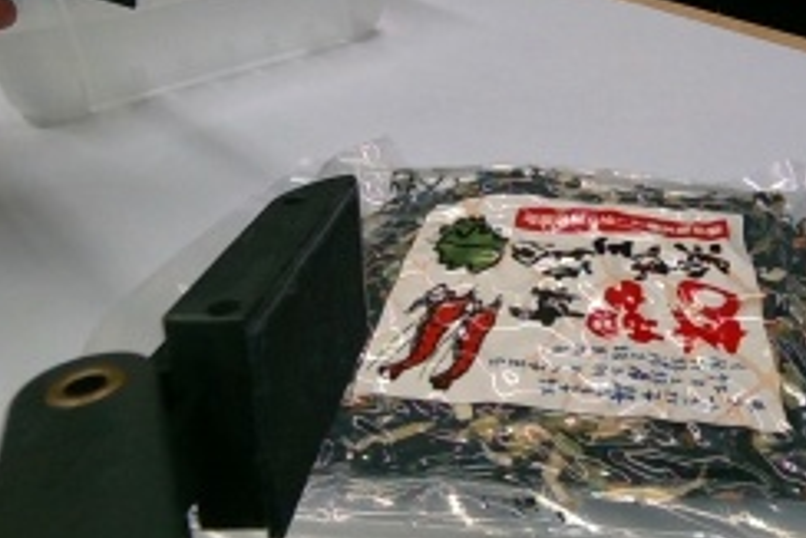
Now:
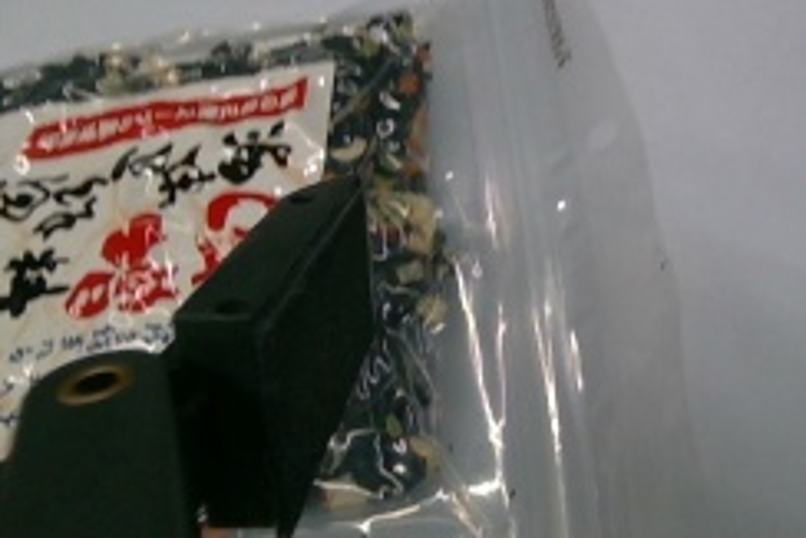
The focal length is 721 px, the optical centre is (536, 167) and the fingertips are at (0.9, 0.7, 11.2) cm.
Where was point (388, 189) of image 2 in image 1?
out of view
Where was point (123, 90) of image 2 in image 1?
[577, 198]
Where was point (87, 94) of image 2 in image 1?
[550, 194]
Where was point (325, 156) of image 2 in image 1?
[755, 274]
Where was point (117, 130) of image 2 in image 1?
[585, 222]
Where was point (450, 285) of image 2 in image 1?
out of view
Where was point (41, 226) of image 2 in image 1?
[548, 271]
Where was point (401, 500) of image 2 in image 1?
out of view
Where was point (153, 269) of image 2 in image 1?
[643, 318]
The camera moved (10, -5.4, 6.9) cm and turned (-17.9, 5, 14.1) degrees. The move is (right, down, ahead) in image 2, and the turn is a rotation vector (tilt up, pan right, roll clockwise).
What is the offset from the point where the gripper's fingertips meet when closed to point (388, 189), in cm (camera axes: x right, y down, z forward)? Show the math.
Same point in image 1: out of view, so can't triangulate
Depth by eye ≈ 16.8 cm
Right of the camera = (x - centre x) · depth / focal length = (388 - 536) · 16.8 / 721 = -3.4 cm
Down from the camera = (y - centre y) · depth / focal length = (189 - 167) · 16.8 / 721 = 0.5 cm
Offset = (right, down, depth) - fingertips = (-3.4, 0.5, 16.8) - (0.9, 0.7, 11.2) = (-4.3, -0.2, 5.6) cm
Would the fingertips close on that exact spot? no
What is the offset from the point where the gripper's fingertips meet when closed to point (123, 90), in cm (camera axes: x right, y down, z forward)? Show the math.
Same point in image 1: (577, 198)
Lens distortion: small
With the camera's turn undone = (577, 198) rotated by (17.9, -5, -14.1) degrees = (493, -33)
Parallax in x = 493 - 123 = 370 px
Pixels from centre = 493 - 536 = -43 px
Depth = (focal length · move right - pixels from centre · move ahead) / parallax = (721 · 10 - (-43) · 6.9) / 370 = (7210 - (-296.7)) / 370 = 7506.7 / 370 = 20.3 cm
Right of the camera = (x - centre x) · depth / focal length = (123 - 536) · 20.3 / 721 = -11.6 cm
Down from the camera = (y - centre y) · depth / focal length = (90 - 167) · 20.3 / 721 = -2.2 cm
Offset = (right, down, depth) - fingertips = (-11.6, -2.2, 20.3) - (0.9, 0.7, 11.2) = (-12.5, -2.9, 9.1) cm
Would the fingertips close on that exact spot? no
